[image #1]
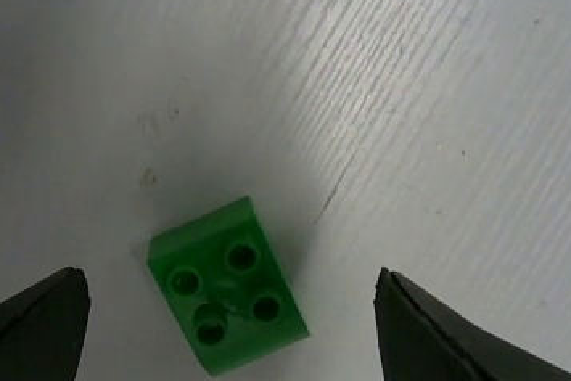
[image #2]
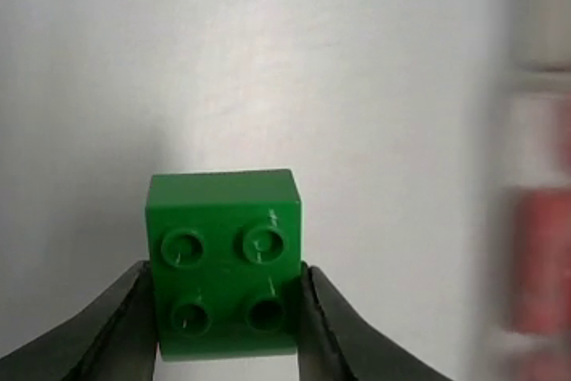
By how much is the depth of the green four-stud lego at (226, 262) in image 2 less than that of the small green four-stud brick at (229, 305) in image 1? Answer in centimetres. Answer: 3.5 centimetres
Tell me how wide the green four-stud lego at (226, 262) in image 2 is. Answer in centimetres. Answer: 3.2 centimetres
